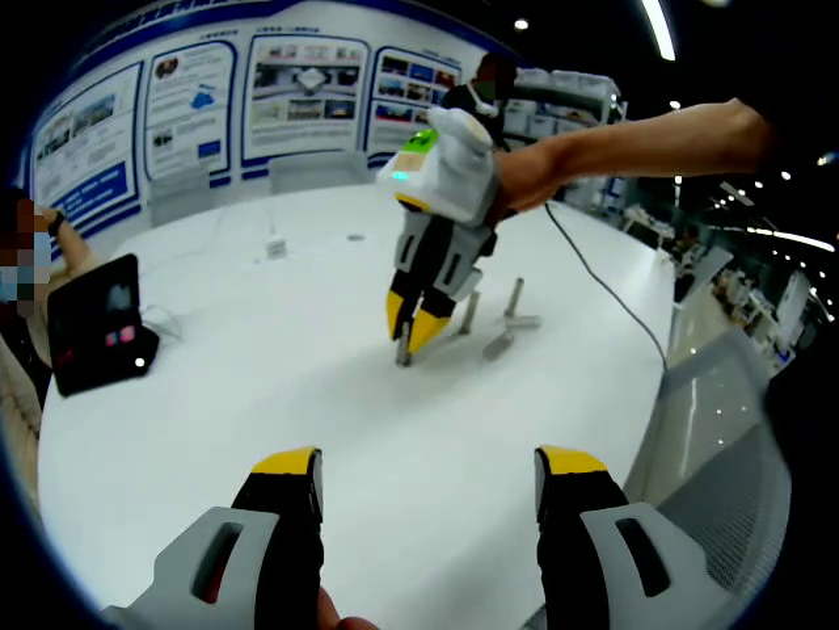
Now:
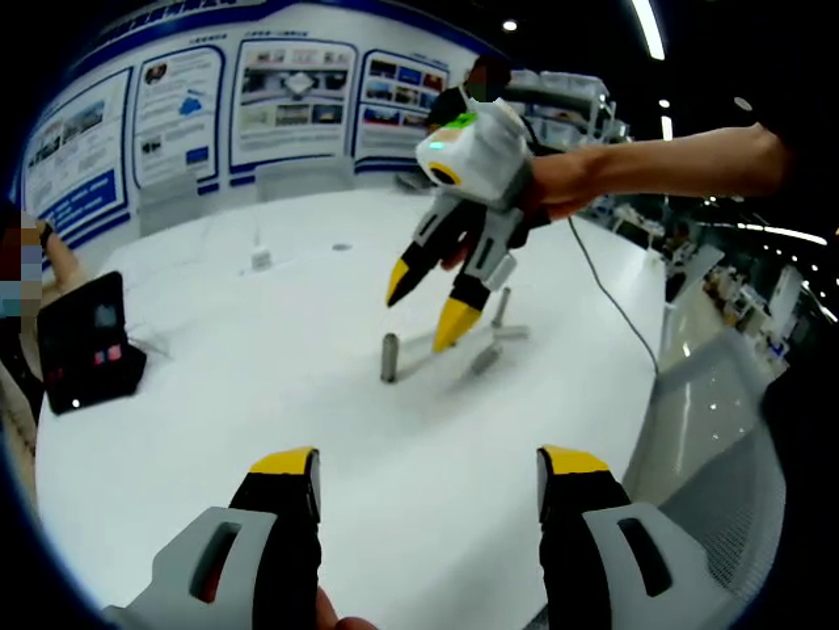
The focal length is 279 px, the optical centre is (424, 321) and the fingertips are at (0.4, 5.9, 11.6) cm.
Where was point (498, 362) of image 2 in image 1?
[509, 352]
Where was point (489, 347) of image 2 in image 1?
[502, 335]
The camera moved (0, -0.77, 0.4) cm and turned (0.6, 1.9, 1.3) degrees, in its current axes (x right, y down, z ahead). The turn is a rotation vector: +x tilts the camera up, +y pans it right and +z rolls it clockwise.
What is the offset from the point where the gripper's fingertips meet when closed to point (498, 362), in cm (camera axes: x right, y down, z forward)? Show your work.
Same point in image 1: (509, 352)
Lens distortion: small
Corrected for the turn = (509, 352) rotated by (-0.6, -1.9, -1.3) degrees = (500, 353)
Parallax in y = 353 - 362 = -9 px, too small to triangulate
Depth ≈ 32.1 cm
Right of the camera ≈ 8.9 cm
Down from the camera ≈ 4.9 cm
From the fingertips = (right, down, depth) - fingertips = (8.9, 4.9, 32.1) - (0.4, 5.9, 11.6) = (8.5, -1.0, 20.5) cm
Between the fingers? no
